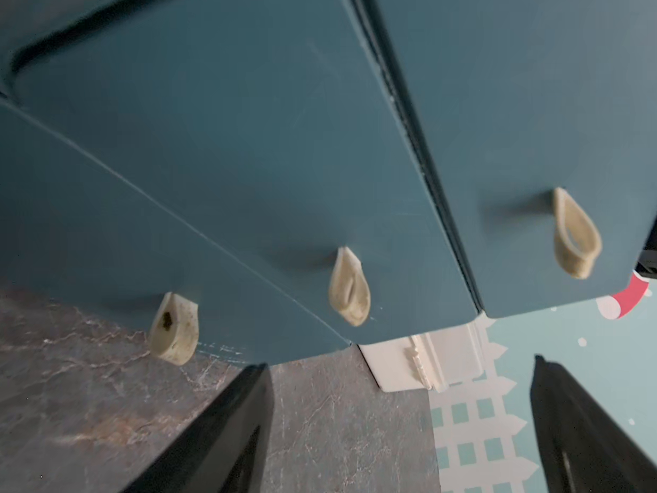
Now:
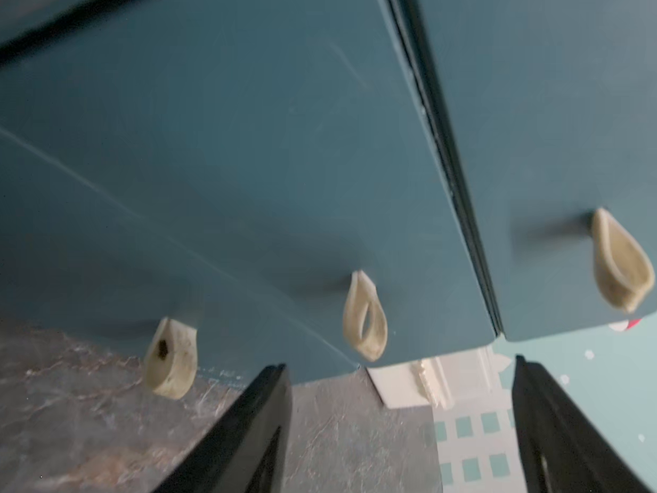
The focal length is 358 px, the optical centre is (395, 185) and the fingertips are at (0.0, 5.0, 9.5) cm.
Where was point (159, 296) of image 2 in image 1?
[164, 270]
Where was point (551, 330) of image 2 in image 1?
[527, 306]
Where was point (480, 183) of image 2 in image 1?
[446, 165]
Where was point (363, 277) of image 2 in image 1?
[347, 252]
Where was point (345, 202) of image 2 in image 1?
[323, 179]
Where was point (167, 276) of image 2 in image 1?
[170, 251]
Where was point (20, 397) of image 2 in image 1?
[39, 362]
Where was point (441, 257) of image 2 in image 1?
[417, 234]
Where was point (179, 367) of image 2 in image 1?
[182, 336]
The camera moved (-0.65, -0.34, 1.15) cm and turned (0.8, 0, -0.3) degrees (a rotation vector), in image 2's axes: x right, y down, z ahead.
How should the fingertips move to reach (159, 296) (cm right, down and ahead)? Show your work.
Match in image 1: (164, 270)
Lens distortion: small, but non-square pixels can throw off triangulation
Depth by eye ≈ 11.2 cm
Right of the camera ≈ -7.4 cm
Down from the camera ≈ 3.3 cm
Offset = (right, down, depth) - fingertips = (-7.4, 3.3, 11.2) - (0.0, 5.0, 9.5) = (-7.4, -1.7, 1.7) cm
Between the fingers? no
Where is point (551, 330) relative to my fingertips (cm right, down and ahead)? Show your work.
Match in image 1: (527, 306)
Lens distortion: small
Corrected for the turn = (527, 306) rotated by (-0.8, 0, 0.3) degrees = (527, 312)
Shift in x = 527 - 551 = -24 px
Pixels from centre = 527 - 395 = 132 px
Depth = (focal length * move right - pixels from centre * move ahead) / shift = (358 * (-0.65) - 132 * 1.15) / (-24) = (-232.7 - 151.8) / (-24) = -384.5 / (-24) = 16.0 cm
Right of the camera ≈ 6.9 cm
Down from the camera ≈ 6.1 cm
Offset = (right, down, depth) - fingertips = (6.9, 6.1, 16.0) - (0.0, 5.0, 9.5) = (6.9, 1.1, 6.5) cm
Between the fingers? no
